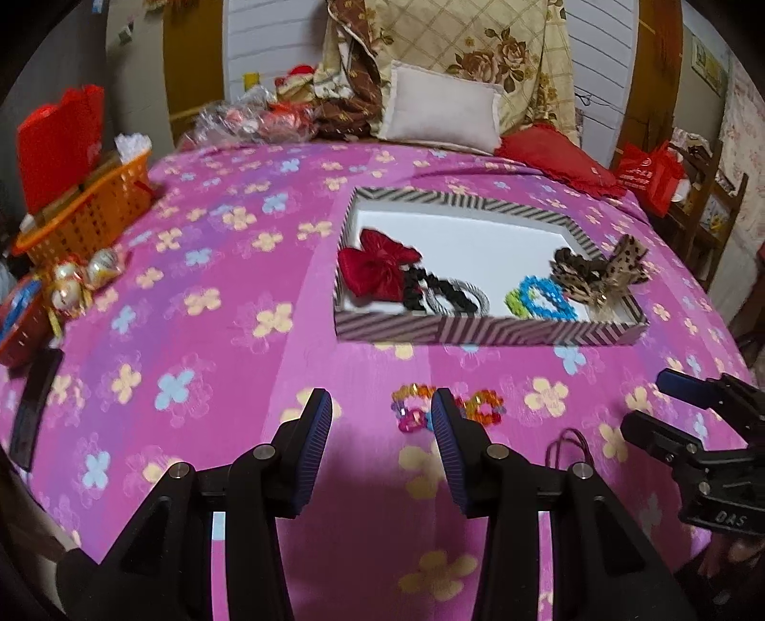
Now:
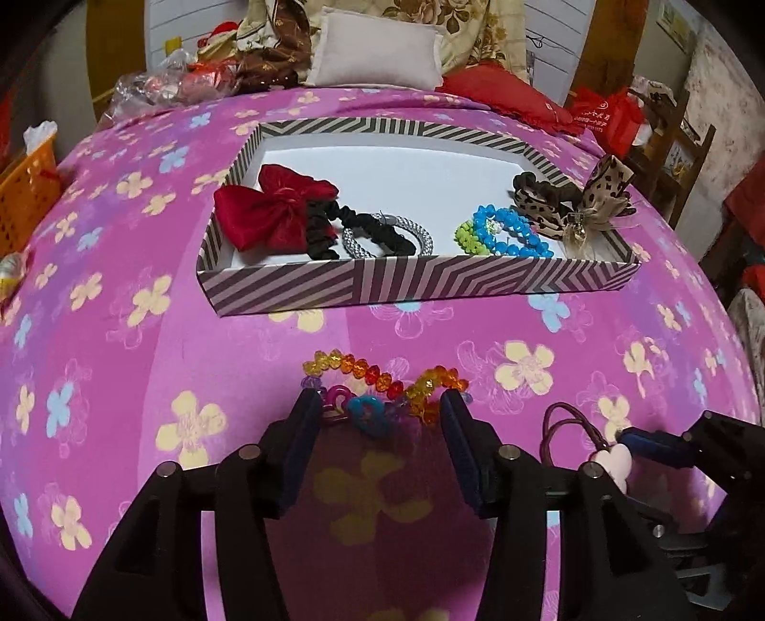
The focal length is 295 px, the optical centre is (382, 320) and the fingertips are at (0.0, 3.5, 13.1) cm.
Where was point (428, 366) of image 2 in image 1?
[478, 388]
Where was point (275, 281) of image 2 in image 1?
[383, 322]
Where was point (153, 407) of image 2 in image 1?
[279, 397]
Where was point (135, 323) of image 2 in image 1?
[260, 335]
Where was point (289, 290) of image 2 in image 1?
[392, 330]
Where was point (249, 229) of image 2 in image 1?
[363, 283]
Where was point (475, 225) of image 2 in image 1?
[521, 292]
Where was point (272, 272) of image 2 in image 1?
[384, 318]
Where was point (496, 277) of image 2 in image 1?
[531, 332]
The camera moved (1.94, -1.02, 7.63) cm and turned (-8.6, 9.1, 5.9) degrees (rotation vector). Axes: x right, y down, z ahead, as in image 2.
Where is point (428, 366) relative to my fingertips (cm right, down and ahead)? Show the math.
In image 1: (478, 388)
Lens distortion: too large to triangulate
Estimated depth ~ 14.8 cm
Right of the camera = (x - centre x) * depth / focal length = (428 - 382) * 14.8 / 295 = 2.3 cm
Down from the camera = (y - centre y) * depth / focal length = (366 - 320) * 14.8 / 295 = 2.3 cm
Offset = (right, down, depth) - fingertips = (2.3, 2.3, 14.8) - (0.0, 3.5, 13.1) = (2.3, -1.2, 1.7) cm
Between the fingers? no
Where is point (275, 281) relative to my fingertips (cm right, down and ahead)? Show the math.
In image 1: (383, 322)
Lens distortion: too large to triangulate
Estimated depth ~ 13.2 cm
Right of the camera ~ -5.1 cm
Down from the camera ~ -1.9 cm
Offset = (right, down, depth) - fingertips = (-5.1, -1.9, 13.2) - (0.0, 3.5, 13.1) = (-5.1, -5.4, 0.1) cm
Between the fingers? no
